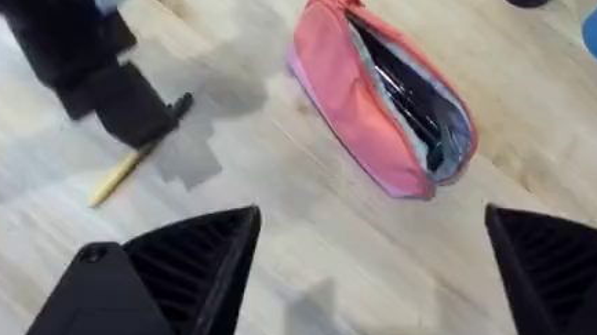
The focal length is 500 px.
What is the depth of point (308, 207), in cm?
51.7
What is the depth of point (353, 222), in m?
0.52
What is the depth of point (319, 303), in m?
0.50
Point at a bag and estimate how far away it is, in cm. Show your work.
Position in the image: (381, 105)
Edge pixels: (303, 11), (454, 180)
Size in pixels = √((454 - 303)² + (180 - 11)²) = 227 px
Actual size ≈ 22.5 cm
Depth = focal length · actual size / size in pixels = 500 · 22.5 / 227 = 49.6 cm
